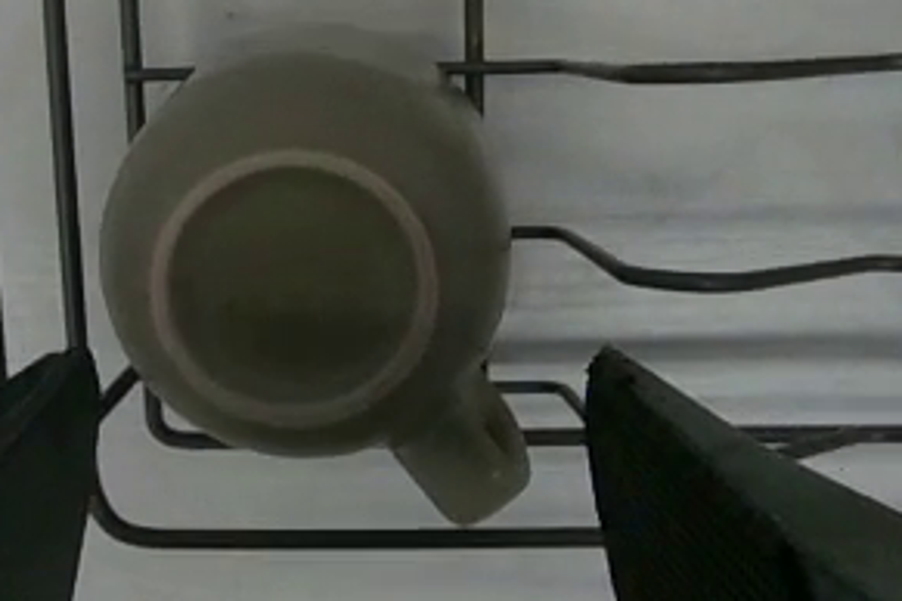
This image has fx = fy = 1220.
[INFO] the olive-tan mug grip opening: 0.059 m.
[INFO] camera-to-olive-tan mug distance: 0.168 m.
